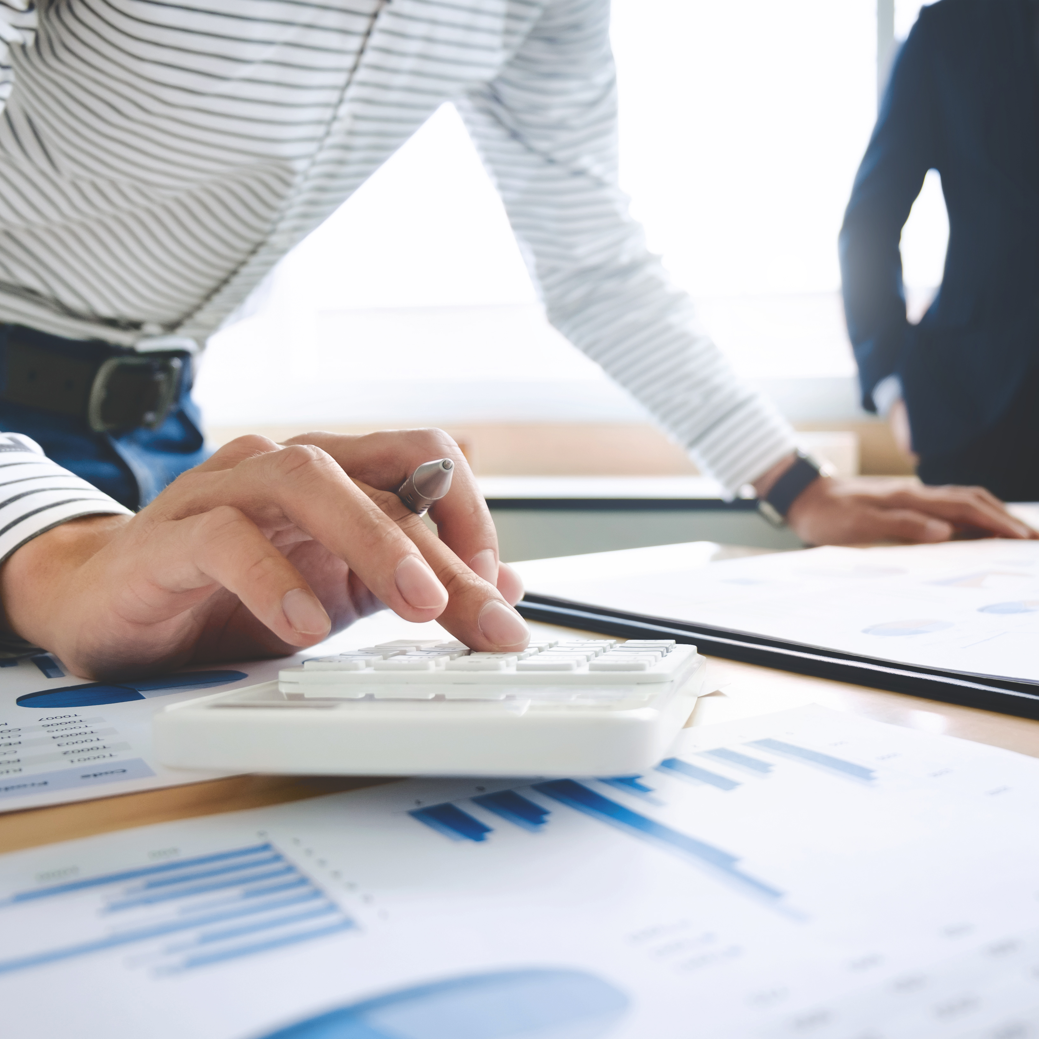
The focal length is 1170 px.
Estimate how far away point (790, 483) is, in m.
0.82
